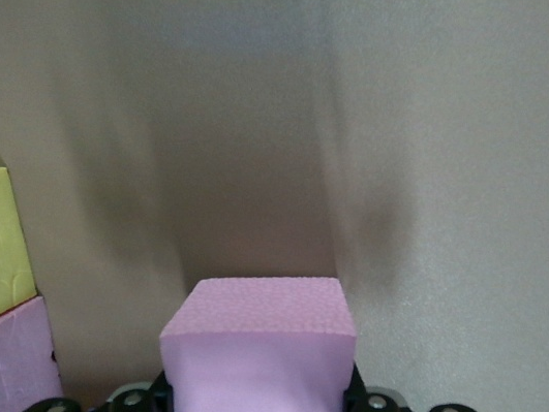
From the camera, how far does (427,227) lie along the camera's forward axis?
0.163m

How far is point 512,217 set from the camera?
15.7 cm

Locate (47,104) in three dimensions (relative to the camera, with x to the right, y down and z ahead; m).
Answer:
(-0.099, -0.044, 0.180)

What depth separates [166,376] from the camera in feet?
0.411

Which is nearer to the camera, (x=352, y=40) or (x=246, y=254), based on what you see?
(x=352, y=40)

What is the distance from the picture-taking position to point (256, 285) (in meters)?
0.163

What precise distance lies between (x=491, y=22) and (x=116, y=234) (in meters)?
0.177

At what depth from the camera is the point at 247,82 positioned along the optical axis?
0.538ft

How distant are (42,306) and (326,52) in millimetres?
179

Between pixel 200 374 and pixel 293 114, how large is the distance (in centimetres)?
10.3

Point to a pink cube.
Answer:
(258, 372)

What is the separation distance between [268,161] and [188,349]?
82 millimetres

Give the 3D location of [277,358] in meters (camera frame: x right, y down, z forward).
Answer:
(0.001, 0.046, 0.119)

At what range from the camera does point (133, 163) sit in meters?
0.179

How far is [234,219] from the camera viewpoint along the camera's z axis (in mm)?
176

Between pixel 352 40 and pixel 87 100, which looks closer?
pixel 352 40

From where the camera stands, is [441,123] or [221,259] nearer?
[441,123]

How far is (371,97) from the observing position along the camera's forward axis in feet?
0.516
